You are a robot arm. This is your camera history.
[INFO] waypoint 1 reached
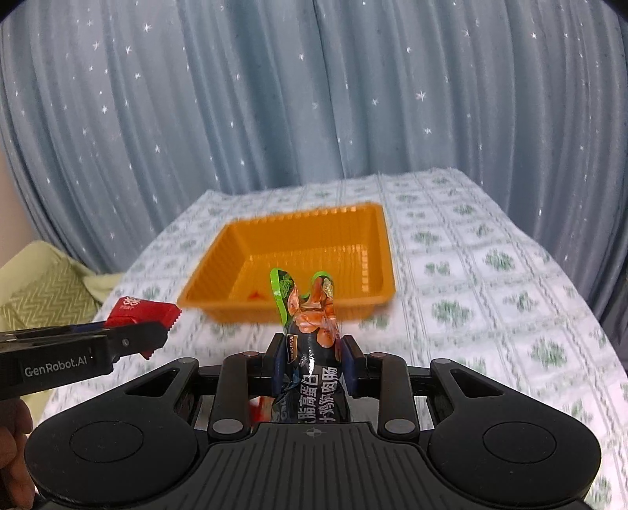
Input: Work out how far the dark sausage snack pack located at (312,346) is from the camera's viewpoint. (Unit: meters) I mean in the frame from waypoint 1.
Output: around 0.127 metres
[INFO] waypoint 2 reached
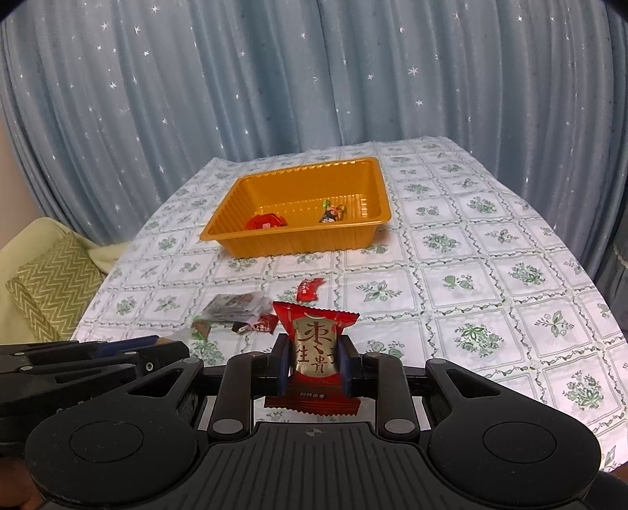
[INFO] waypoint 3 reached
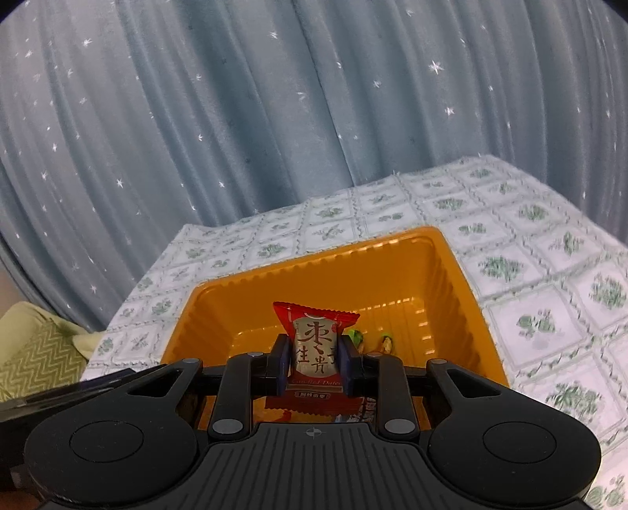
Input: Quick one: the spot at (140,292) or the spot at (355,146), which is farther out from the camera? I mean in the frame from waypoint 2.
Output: the spot at (355,146)
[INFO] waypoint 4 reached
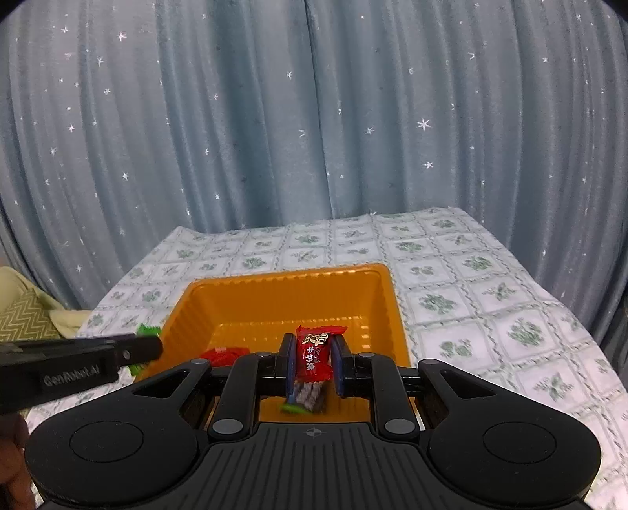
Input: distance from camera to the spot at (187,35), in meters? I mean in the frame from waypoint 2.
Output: around 0.634 metres
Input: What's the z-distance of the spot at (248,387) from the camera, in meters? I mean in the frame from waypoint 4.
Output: around 0.074 metres
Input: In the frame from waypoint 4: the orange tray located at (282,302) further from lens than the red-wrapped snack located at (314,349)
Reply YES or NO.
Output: YES
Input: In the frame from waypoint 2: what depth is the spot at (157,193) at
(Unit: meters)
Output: around 0.992 metres
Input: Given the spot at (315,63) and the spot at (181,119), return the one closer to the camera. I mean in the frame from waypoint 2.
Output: the spot at (315,63)
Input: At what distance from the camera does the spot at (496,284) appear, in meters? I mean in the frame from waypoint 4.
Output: around 0.386 metres
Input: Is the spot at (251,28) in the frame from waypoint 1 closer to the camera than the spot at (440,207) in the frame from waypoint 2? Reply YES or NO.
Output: NO
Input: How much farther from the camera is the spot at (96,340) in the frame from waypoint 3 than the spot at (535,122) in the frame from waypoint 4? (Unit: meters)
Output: 0.298 metres
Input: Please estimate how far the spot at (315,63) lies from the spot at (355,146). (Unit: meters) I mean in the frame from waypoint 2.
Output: around 0.278 metres
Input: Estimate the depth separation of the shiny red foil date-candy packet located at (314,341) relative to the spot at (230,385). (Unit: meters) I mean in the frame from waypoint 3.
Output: around 0.058 metres
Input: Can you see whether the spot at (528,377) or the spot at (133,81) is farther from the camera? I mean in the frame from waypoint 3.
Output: the spot at (133,81)
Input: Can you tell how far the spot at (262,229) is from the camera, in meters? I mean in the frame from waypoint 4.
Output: around 0.726 metres
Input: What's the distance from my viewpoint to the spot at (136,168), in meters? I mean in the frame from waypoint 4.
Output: around 0.692 metres
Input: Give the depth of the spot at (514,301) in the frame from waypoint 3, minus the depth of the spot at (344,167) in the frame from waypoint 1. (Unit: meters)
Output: -0.561 metres
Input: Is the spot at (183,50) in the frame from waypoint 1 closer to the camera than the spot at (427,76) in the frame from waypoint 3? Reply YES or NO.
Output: NO
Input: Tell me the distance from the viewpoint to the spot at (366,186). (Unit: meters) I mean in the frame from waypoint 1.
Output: around 0.712 metres
